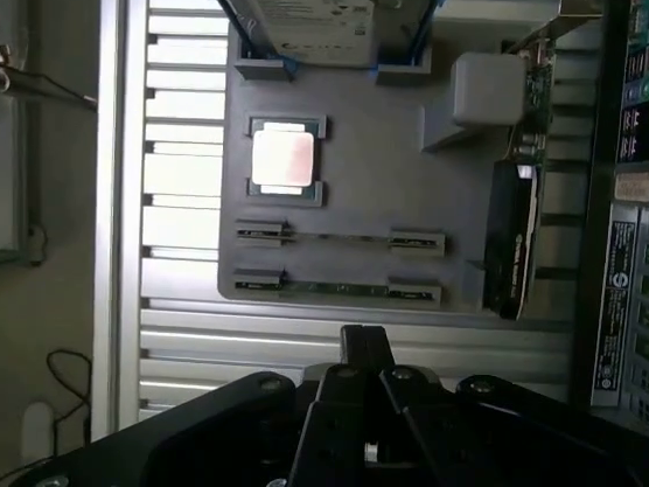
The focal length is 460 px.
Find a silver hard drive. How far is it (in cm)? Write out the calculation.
Location: (326, 2)
Edge pixels: (232, 5), (425, 10)
Span in the image = √((425 − 232)² + (10 − 5)²) = 193 px
Actual span ≈ 9.5 cm
Depth = focal length × actual span / span in the image = 460 × 9.5 / 193 = 22.6 cm
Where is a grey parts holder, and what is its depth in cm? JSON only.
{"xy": [355, 200], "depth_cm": 33.2}
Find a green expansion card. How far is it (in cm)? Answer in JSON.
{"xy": [520, 217], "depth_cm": 25.4}
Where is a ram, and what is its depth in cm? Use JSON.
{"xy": [337, 287], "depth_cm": 33.8}
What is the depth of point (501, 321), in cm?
33.9
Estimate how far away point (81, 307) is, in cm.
126.4
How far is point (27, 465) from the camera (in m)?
1.293
